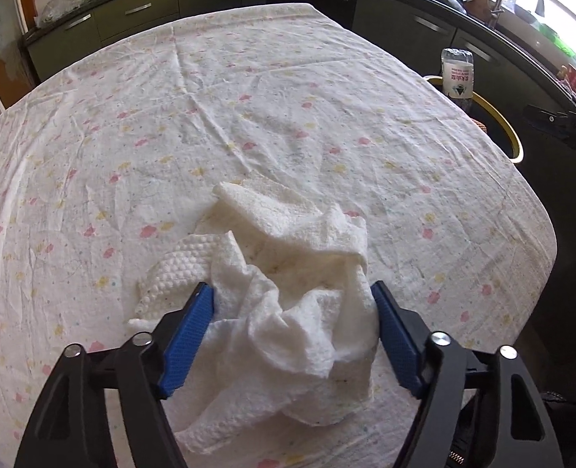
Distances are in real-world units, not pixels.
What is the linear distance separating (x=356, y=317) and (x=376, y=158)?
125 millimetres

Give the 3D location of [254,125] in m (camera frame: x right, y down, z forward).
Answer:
(-0.026, -0.083, 0.185)

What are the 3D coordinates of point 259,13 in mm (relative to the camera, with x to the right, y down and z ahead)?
(-47, -367, 315)

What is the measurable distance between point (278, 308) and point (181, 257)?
0.059 meters

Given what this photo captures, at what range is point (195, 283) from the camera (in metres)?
0.118

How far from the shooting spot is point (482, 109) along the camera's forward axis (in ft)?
1.233

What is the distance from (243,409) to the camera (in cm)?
7.6

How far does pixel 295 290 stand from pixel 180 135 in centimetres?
14.5

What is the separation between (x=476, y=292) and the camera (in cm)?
13.3

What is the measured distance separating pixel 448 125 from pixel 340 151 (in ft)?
0.470

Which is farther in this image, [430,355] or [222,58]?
[222,58]

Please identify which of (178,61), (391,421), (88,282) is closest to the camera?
(391,421)

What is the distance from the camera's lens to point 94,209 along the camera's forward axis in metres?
0.142

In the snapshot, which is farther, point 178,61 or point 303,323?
point 178,61

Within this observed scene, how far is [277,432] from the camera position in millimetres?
95

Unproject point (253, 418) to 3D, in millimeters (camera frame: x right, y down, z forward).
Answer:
(-12, 67, 76)

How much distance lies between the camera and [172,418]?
92 mm

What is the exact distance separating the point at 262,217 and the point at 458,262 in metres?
0.129

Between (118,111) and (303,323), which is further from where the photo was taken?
(118,111)

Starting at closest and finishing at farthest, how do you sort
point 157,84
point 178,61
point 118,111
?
point 118,111 < point 157,84 < point 178,61

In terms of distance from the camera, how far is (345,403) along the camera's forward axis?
3.58 inches

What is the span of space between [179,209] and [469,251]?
192 millimetres

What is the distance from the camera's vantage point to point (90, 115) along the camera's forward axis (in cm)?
19.2
